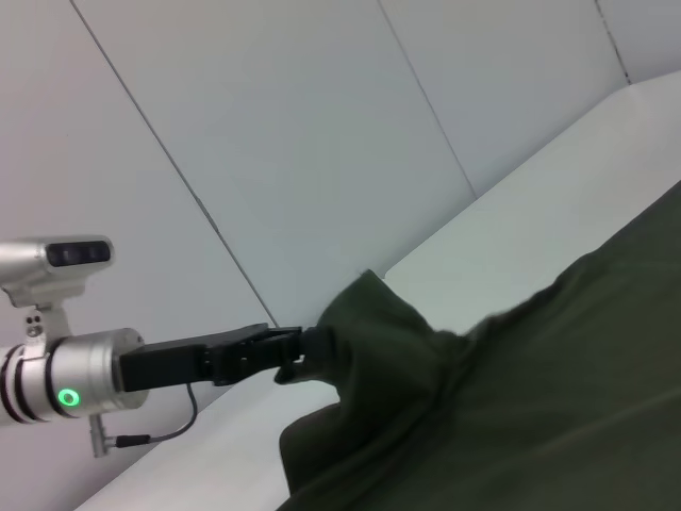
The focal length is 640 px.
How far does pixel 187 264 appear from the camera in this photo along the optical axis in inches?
32.35

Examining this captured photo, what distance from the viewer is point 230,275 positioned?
849mm

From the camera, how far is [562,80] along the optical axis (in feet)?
3.574

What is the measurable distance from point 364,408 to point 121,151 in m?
0.466

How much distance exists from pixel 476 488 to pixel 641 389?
0.121 m

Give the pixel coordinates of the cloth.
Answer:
(372,330)

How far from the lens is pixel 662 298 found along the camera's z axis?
1.607 feet

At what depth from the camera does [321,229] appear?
0.907 m

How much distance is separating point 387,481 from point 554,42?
86.5cm

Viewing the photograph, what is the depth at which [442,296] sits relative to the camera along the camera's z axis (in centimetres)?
73.3

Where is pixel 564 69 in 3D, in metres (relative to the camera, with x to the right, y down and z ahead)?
(0.364, -0.316, 1.088)

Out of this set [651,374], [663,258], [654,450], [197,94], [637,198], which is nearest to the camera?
[654,450]

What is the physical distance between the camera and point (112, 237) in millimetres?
777

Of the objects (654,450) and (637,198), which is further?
(637,198)

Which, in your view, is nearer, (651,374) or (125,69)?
(651,374)

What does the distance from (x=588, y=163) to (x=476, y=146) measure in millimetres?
198

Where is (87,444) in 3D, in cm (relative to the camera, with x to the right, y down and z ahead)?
(-30.7, 22.0, 77.2)

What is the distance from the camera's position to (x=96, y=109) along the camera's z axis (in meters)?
0.759
